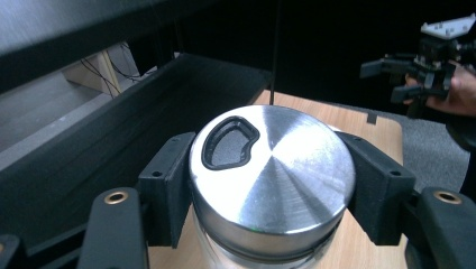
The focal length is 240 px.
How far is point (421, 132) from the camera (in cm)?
162.0
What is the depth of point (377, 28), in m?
0.977
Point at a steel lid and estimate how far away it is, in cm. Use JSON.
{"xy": [273, 174], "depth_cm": 8.6}
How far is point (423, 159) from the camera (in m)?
1.440
